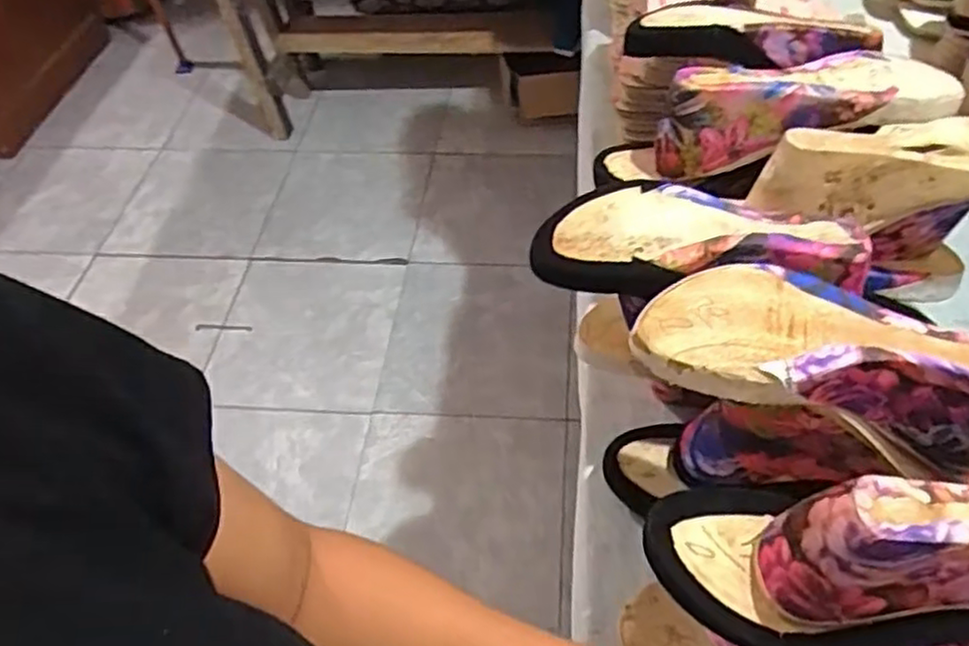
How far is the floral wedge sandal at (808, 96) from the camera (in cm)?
57.7
